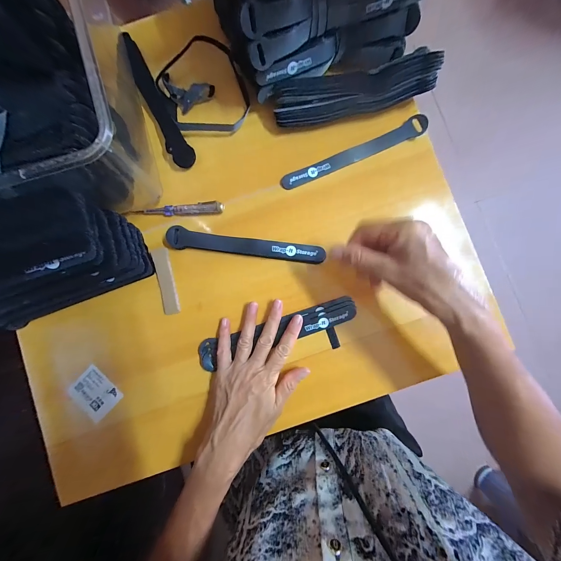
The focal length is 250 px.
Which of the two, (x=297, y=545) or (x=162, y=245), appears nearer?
(x=297, y=545)

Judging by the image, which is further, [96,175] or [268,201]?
[268,201]

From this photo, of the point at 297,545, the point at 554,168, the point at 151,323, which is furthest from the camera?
the point at 554,168

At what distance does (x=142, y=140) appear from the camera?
33.4 centimetres

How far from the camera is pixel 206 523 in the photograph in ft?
0.81

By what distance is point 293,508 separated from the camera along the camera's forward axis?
0.828ft

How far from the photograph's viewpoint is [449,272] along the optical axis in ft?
0.67

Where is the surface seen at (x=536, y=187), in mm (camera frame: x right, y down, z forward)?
(1158, -420, 1120)

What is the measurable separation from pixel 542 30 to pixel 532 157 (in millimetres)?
444

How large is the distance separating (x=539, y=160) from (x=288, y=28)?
1.42 metres

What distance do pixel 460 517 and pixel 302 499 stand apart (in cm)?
14.1

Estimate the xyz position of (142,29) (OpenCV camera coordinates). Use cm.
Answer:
(-19.0, -34.7, 34.3)

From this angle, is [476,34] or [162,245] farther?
[476,34]

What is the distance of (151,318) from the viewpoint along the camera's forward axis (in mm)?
317

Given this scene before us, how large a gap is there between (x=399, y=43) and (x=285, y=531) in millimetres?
551

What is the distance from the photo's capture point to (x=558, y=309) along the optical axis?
109.2cm

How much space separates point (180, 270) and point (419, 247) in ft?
0.90

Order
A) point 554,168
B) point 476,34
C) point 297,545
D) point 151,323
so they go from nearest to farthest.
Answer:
point 297,545, point 151,323, point 476,34, point 554,168

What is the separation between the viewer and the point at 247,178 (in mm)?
349

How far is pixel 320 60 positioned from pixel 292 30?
0.04 m

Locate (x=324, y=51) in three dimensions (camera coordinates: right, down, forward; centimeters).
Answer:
(5.2, -26.7, 28.8)

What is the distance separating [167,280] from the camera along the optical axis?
0.32 m

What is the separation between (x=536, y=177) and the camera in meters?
1.11
